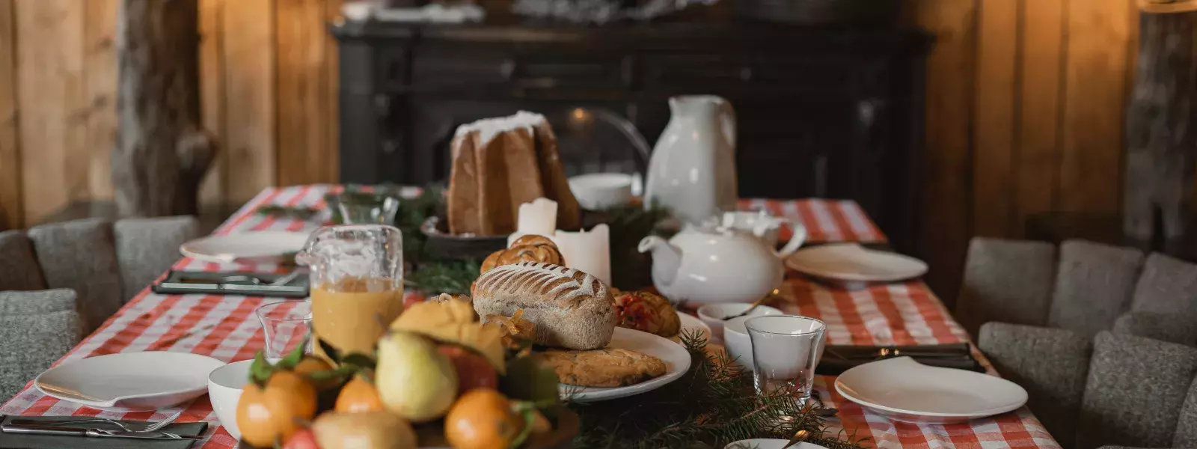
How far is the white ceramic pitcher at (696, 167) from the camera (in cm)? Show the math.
Endpoints: (690, 94), (691, 221)
Real size ≈ 22.2 cm
Size in the image = √((691 − 690)² + (221 − 94)²) = 127 px
Focal length ≈ 1110 px
Distance = focal length × real size / size in the image = 1110 × 22.2 / 127 = 194.0 cm
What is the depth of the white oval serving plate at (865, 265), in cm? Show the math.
Endpoints: (786, 259), (928, 269)
Real size ≈ 24.3 cm
Size in the image = √((928 − 786)² + (269 − 259)²) = 142 px
Distance = focal length × real size / size in the image = 1110 × 24.3 / 142 = 190.0 cm
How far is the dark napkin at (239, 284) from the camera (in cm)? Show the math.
Endpoints: (153, 284), (309, 287)
Real size ≈ 22.8 cm
Size in the image = √((309 − 153)² + (287 − 284)²) = 156 px
Distance = focal length × real size / size in the image = 1110 × 22.8 / 156 = 162.2 cm
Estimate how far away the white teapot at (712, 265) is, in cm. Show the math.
Endpoints: (637, 251), (805, 237)
Real size ≈ 23.6 cm
Size in the image = √((805 − 637)² + (251 − 237)²) = 169 px
Distance = focal length × real size / size in the image = 1110 × 23.6 / 169 = 155.0 cm
